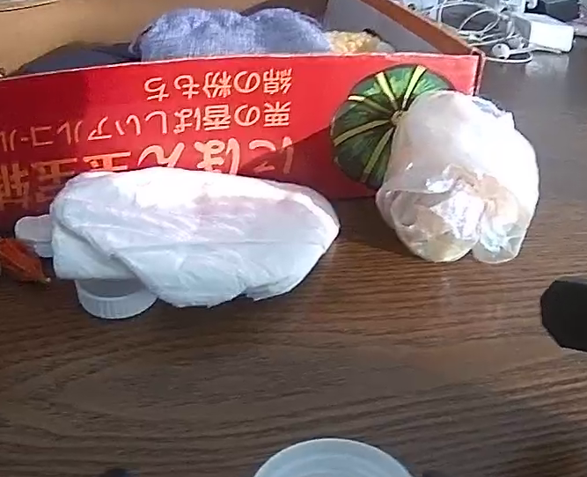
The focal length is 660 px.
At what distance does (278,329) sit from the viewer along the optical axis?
221mm

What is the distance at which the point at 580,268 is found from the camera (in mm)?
264

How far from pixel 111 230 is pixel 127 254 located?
0.049ft

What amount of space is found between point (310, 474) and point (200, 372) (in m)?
0.061

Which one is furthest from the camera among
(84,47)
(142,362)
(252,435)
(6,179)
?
(84,47)

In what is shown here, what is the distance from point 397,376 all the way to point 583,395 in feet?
0.209

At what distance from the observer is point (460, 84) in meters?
0.280

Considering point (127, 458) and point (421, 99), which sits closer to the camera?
point (127, 458)

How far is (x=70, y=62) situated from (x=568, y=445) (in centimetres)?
29.5

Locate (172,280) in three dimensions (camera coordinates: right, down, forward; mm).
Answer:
(-39, 13, 211)

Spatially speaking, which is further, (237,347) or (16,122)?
(16,122)

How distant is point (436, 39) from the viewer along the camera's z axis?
0.314m

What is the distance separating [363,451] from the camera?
15.7cm

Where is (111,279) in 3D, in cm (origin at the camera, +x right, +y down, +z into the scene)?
(-6.2, 1.3, 22.0)

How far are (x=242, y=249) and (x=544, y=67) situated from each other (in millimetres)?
431

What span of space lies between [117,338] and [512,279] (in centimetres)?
15.4

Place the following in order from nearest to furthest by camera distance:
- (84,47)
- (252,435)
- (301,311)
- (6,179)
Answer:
(252,435) < (301,311) < (6,179) < (84,47)

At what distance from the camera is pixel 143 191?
247mm

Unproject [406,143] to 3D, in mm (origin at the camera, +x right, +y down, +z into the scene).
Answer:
(43, -37, 251)

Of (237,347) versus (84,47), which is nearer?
(237,347)

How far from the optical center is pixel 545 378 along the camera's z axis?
20.5cm

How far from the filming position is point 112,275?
213 mm

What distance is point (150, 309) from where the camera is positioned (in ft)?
0.742
